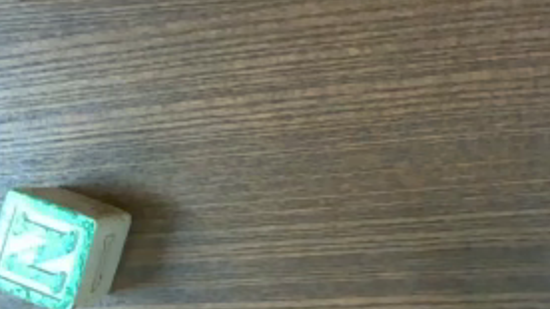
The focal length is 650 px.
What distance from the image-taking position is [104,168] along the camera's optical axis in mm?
218

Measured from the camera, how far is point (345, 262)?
0.207 m

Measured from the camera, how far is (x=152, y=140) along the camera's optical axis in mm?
216

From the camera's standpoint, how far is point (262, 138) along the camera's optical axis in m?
0.211

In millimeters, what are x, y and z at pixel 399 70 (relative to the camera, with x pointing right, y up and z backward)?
(40, 27, -205)

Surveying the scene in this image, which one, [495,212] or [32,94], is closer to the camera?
[495,212]

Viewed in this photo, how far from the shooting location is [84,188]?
218mm

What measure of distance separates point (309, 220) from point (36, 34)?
0.112 metres

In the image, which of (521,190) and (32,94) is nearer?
(521,190)

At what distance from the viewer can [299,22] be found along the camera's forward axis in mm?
210

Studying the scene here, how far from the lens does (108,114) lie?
0.218 m

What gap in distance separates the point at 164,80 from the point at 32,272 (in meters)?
0.073

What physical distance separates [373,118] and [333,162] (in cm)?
1.9

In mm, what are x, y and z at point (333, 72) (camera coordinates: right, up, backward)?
(19, 26, -208)

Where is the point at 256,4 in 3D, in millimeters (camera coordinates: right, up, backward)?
(-6, 49, -212)

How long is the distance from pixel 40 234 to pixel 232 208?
0.195 feet

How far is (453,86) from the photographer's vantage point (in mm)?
203

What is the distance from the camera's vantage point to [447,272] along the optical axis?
0.203 metres

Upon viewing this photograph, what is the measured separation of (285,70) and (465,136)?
0.061 meters

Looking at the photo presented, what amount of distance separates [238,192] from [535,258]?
0.313ft
